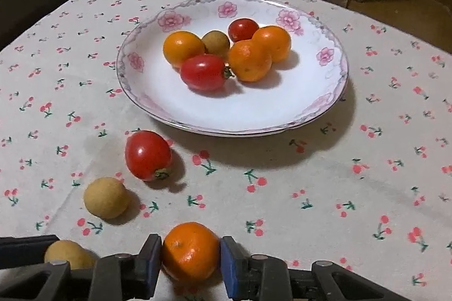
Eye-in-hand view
Prompt: How far away from the viewer does the orange at (x=190, y=253) sit, in centimetres?
Response: 13.5 cm

Prompt: How far away from the viewer does the tan round fruit at (x=106, y=198) sit, in centimetres?
Response: 17.9 cm

Prompt: How far away from the viewer does the white floral plate at (x=302, y=86) sit, in centimetres?
Response: 22.3 cm

Prompt: How far away from the viewer does the red tomato at (x=147, y=153) sit, in centimetres?
Response: 18.7 cm

Prompt: Measure the width of the red tomato at (x=147, y=153) from the image. Report lengths in centimetres.
Response: 3.1 cm

